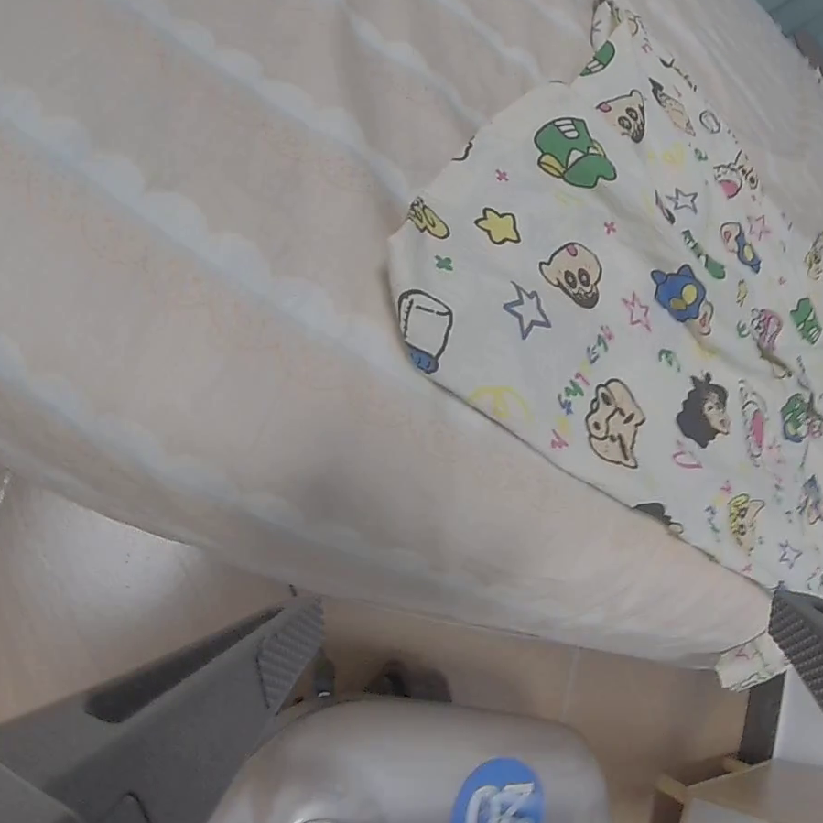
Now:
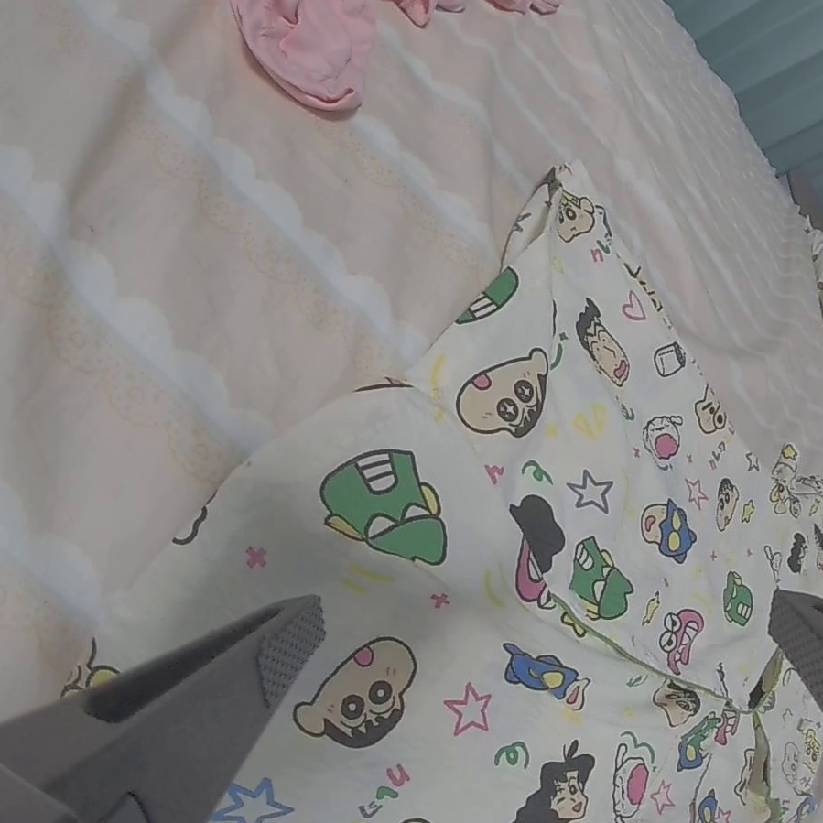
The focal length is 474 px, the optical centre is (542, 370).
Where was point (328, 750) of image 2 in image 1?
[562, 298]
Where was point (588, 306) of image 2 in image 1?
[652, 82]
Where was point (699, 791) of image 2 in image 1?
[804, 469]
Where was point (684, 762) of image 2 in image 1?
[787, 432]
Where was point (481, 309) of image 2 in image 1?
[594, 67]
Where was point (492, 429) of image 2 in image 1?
[618, 133]
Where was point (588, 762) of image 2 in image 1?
[722, 391]
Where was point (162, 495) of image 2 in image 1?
[439, 138]
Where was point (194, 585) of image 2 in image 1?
[469, 184]
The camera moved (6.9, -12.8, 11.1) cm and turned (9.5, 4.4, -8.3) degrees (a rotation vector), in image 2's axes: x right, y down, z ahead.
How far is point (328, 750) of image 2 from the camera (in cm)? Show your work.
In image 1: (562, 298)
Lens distortion: too large to triangulate
Depth by eye ≈ 13.0 cm
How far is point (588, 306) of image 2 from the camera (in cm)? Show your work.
In image 1: (652, 82)
Lens distortion: too large to triangulate
Depth by eye ≈ 30.8 cm
